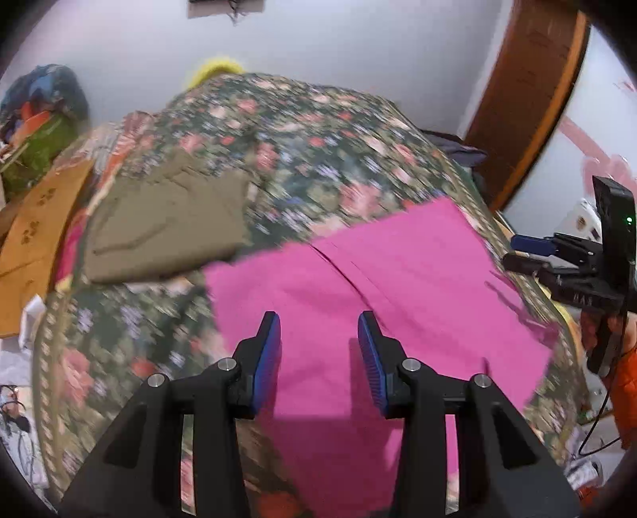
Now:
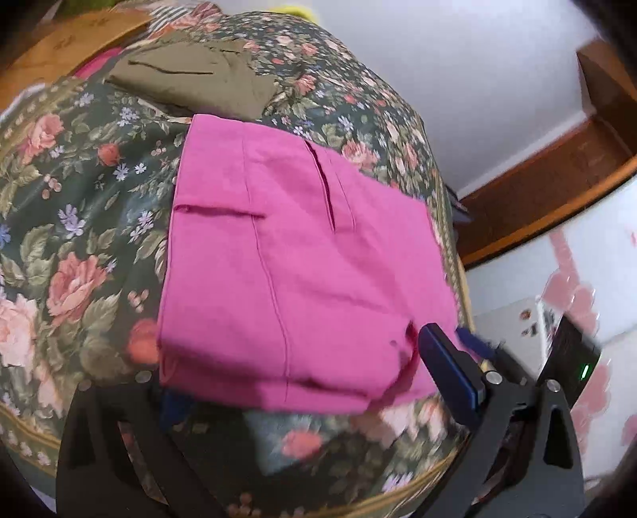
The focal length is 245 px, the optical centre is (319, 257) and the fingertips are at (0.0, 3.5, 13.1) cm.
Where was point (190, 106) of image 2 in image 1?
[178, 266]
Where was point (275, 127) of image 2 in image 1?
[270, 238]
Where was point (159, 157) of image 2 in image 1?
[186, 339]
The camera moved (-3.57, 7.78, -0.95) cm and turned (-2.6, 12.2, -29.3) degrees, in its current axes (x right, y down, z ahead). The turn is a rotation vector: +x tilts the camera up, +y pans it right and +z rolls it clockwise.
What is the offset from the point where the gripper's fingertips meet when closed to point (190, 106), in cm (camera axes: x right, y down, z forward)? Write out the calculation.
Match in image 1: (178, 266)
Lens distortion: too large to triangulate
Depth by eye ≈ 19.8 cm
Right of the camera ≈ -13.8 cm
Down from the camera ≈ -16.0 cm
Offset = (right, down, depth) - fingertips = (-13.8, -16.0, 19.8) - (0.0, 3.5, 13.1) = (-13.8, -19.5, 6.7) cm
Between the fingers? no
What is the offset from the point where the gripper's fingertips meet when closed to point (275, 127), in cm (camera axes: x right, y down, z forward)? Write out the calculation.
Match in image 1: (270, 238)
Lens distortion: too large to triangulate
Depth by eye ≈ 25.6 cm
Right of the camera ≈ -5.2 cm
Down from the camera ≈ -15.2 cm
Offset = (right, down, depth) - fingertips = (-5.2, -15.2, 25.6) - (0.0, 3.5, 13.1) = (-5.2, -18.7, 12.5) cm
Between the fingers? no
